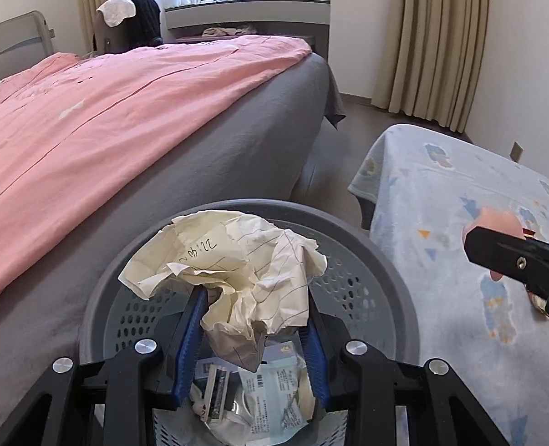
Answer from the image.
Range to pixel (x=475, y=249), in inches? 4.5 in
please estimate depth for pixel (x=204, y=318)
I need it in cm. 10.0 cm
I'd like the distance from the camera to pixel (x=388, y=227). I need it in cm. 31.3 cm
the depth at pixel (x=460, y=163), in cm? 41.8 cm
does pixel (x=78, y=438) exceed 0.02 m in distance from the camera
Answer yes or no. Yes
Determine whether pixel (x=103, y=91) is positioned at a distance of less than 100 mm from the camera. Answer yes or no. No
